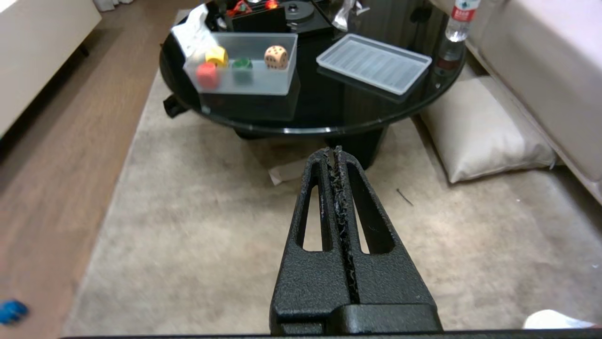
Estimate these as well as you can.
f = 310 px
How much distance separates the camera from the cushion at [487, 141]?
101.4 centimetres

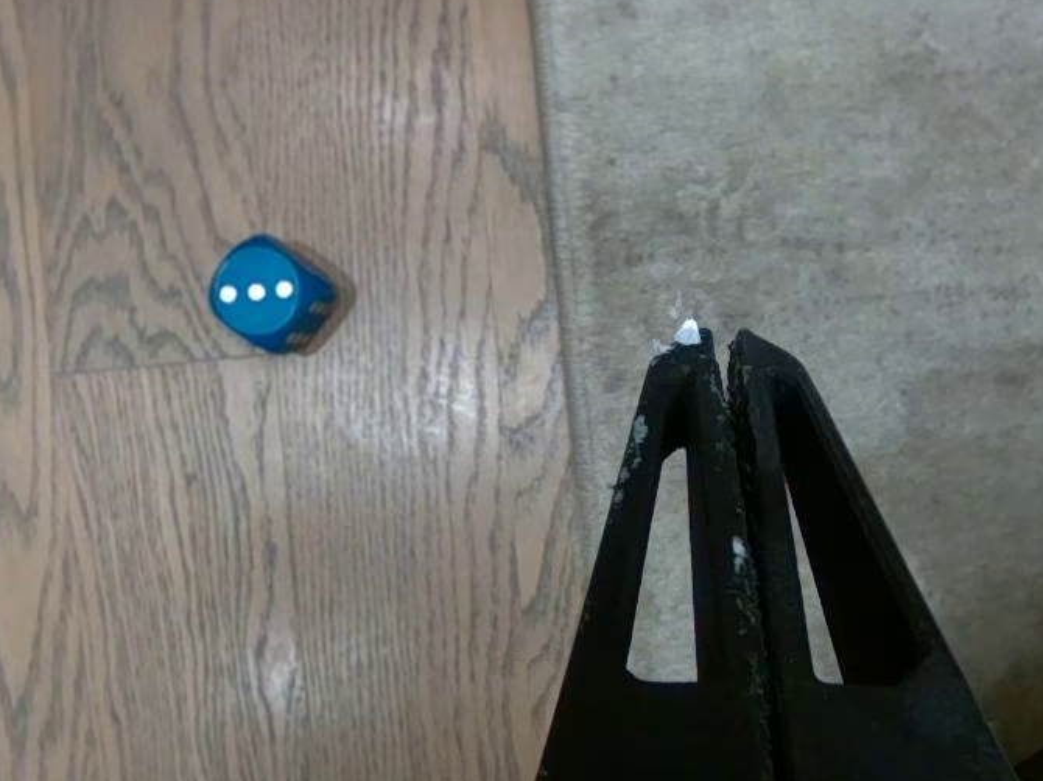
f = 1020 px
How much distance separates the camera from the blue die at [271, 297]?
51.9 centimetres

